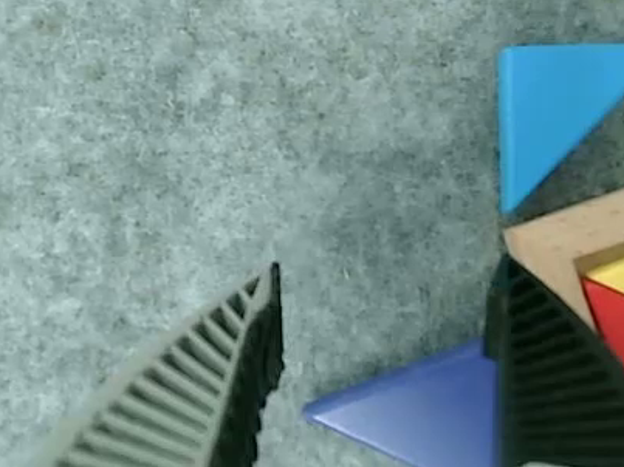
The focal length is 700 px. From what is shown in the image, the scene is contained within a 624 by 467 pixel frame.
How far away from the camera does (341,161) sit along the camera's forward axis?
15.8 cm

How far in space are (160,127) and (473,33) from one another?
0.246ft

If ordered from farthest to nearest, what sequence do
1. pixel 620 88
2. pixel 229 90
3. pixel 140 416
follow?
pixel 229 90 > pixel 620 88 > pixel 140 416

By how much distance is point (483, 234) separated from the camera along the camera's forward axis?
15.4 cm

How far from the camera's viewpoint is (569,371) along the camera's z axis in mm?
97

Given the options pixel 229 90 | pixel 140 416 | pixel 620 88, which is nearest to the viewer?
pixel 140 416

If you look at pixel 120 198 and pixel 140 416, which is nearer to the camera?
pixel 140 416

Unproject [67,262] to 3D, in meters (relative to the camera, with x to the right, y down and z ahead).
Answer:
(-0.057, 0.007, 0.167)

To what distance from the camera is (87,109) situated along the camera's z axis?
0.17 metres

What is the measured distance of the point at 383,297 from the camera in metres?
0.16

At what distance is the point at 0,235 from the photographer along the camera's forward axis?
0.17 meters

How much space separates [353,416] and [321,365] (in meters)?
0.02

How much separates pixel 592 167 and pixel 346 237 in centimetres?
5.7

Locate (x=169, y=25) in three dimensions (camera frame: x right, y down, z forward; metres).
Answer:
(-0.033, -0.049, 0.165)

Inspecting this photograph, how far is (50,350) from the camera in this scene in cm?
16.8

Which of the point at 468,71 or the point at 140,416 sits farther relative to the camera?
the point at 468,71

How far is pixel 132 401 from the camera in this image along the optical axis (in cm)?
9.7

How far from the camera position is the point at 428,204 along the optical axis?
0.511 ft

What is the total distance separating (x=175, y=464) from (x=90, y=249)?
8.9cm

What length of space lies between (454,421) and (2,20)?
0.14m

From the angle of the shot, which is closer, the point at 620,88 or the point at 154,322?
the point at 620,88

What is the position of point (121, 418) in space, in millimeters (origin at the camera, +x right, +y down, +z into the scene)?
(-25, 24, 95)

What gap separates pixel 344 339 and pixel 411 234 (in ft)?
0.09
